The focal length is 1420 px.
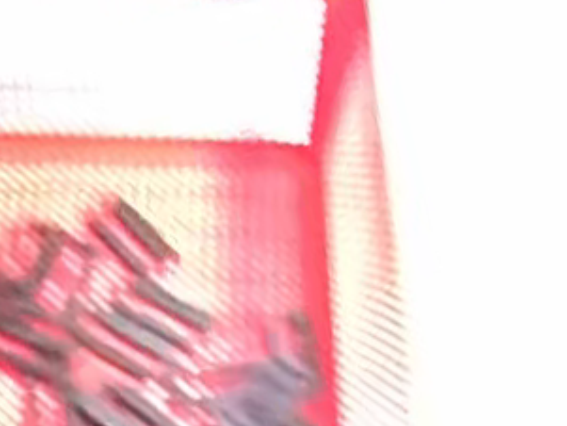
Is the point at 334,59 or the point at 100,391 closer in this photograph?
the point at 100,391

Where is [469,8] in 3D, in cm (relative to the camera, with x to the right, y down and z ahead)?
(11.7, -12.8, 90.0)

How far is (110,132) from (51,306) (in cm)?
14.0

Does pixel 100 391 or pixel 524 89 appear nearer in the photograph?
pixel 100 391

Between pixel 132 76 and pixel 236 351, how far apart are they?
184 mm

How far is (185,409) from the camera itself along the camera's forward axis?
27.93 inches

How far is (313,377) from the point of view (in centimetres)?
72.2

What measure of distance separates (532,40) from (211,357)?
0.978 feet

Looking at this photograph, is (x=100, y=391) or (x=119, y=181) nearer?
(x=100, y=391)

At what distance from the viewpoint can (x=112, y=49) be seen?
2.637ft

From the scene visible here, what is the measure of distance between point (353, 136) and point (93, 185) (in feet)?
0.505

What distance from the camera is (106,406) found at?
0.701m

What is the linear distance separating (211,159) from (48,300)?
14.1cm

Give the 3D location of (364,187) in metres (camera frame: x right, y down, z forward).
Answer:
(0.042, -0.013, 0.749)

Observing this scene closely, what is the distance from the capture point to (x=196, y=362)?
2.394ft

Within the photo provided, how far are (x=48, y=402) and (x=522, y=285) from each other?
0.828ft

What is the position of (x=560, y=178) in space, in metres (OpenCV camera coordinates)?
(0.158, -0.020, 0.815)

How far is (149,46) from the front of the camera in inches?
31.57

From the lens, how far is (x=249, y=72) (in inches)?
31.74

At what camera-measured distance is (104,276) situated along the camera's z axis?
761 mm

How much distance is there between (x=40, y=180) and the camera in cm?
81.2
